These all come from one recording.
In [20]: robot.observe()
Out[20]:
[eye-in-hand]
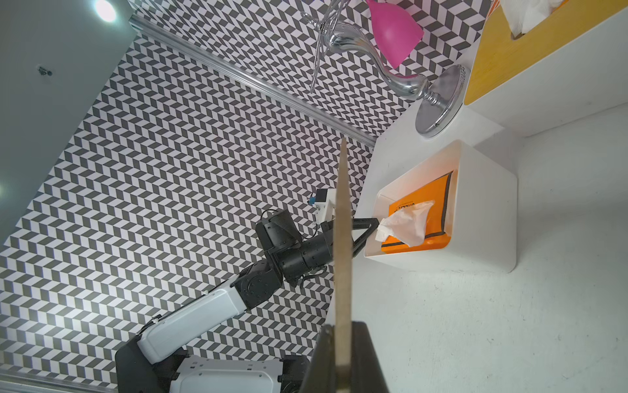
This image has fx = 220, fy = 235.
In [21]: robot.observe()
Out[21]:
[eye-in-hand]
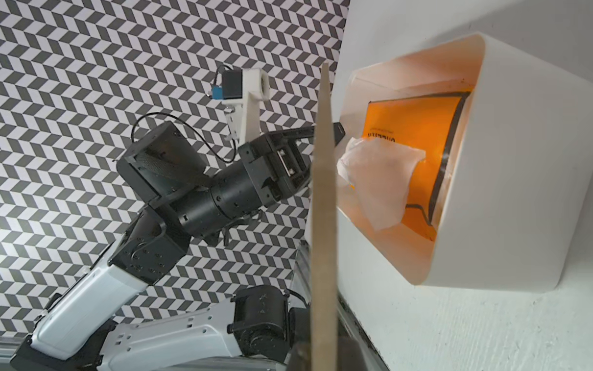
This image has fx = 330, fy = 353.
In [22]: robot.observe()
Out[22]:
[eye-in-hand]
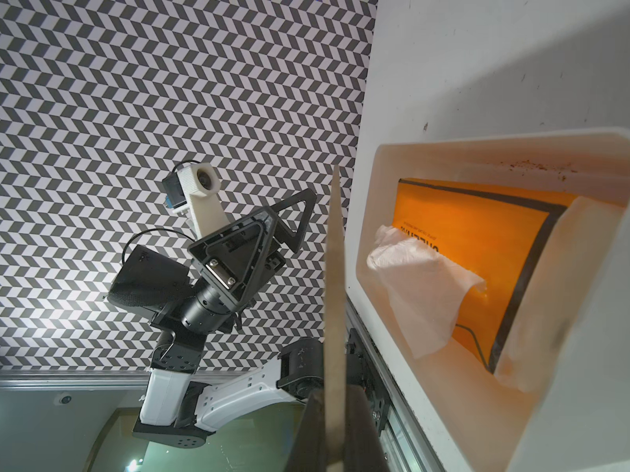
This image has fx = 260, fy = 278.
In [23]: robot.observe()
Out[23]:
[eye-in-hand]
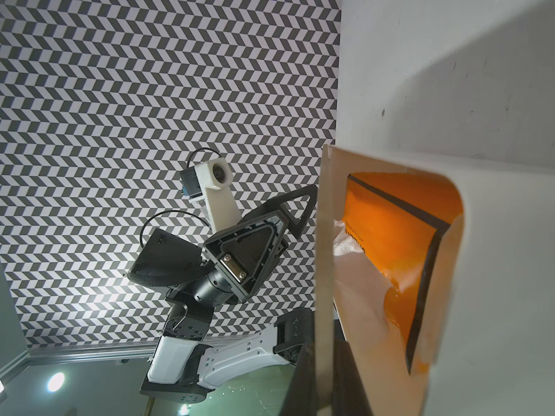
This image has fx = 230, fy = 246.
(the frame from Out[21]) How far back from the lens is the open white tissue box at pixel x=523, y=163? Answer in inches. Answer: about 6.8 in
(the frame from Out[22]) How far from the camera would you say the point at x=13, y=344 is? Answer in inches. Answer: about 23.3 in
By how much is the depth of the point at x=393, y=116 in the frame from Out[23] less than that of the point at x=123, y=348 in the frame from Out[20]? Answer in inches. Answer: 4.7 in
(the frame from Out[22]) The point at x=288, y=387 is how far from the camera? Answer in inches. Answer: about 15.3 in
